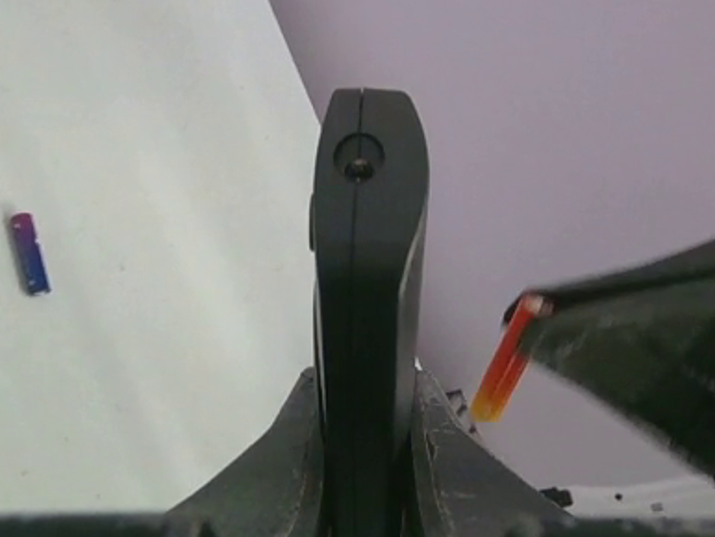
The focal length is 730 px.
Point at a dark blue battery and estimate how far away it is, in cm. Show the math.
Location: (34, 278)
Edge pixels: (18, 213), (38, 294)
Apparent size = sqrt((38 - 18)^2 + (294 - 213)^2) = 83 px
Physical size ≈ 4.4 cm
Distance from the camera = focal length * physical size / apparent size = 730 * 4.4 / 83 = 38.7 cm
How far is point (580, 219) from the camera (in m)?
0.778
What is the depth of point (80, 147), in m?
0.438
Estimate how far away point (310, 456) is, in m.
0.100
